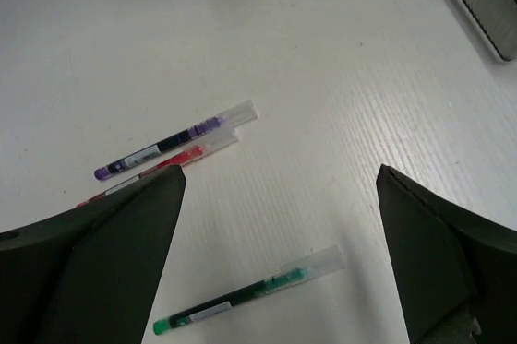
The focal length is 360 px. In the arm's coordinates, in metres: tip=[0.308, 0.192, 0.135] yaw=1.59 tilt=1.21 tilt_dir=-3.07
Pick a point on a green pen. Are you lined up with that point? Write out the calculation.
Green pen: at (325, 262)
Spot straight below the gripper: (311, 209)
Gap right in the image ~ 0.009 m
Gap up in the image ~ -0.036 m
Image right, in the arm's axes = (cos(yaw), sin(yaw)) = (cos(1.59), sin(1.59)) = (-0.019, 1.000)
Image up, in the arm's axes = (-sin(yaw), cos(yaw)) = (-1.000, -0.019)
Move = gap right * image right + gap up * image up = 0.009 * (-0.019, 1.000) + (-0.036) * (-1.000, -0.019) = (0.036, 0.010) m
New position = tip + move = (0.308, 0.192) + (0.036, 0.010) = (0.344, 0.202) m
Distance to move = sqrt(0.036**2 + 0.010**2) = 0.037 m
Lined up (within 0.02 m)? 0.037 >= 0.02, so no
